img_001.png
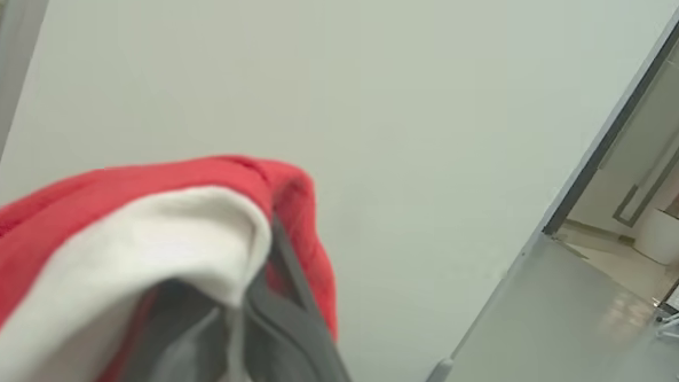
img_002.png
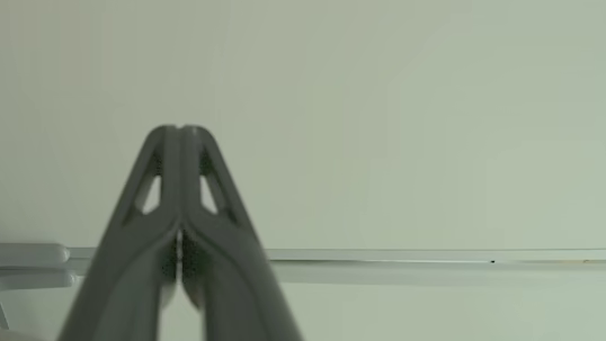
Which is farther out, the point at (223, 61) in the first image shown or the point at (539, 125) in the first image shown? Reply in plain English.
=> The point at (539, 125) in the first image shown sits farther back.
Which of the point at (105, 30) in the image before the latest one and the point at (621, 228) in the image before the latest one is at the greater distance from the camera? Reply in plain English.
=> The point at (621, 228) in the image before the latest one is further.
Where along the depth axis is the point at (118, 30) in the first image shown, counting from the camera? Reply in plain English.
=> I'd estimate 554mm.
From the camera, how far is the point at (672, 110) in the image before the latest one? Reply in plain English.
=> I'd estimate 4624mm.
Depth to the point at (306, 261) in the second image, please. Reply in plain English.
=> Depth: 973mm.
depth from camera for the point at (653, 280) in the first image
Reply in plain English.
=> It's roughly 4418mm from the lens.
